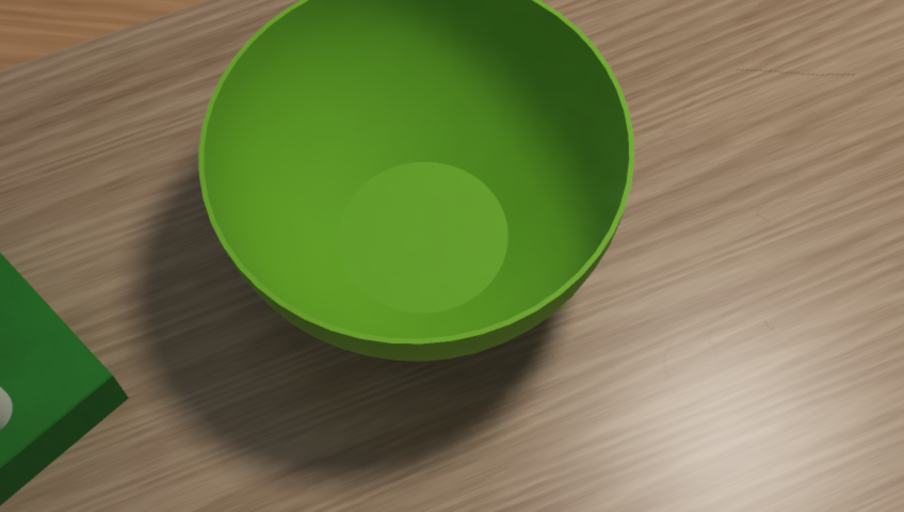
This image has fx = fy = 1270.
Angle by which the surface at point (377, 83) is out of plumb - 36°
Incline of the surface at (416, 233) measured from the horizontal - 0°
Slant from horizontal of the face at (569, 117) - 62°
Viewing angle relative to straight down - 26°
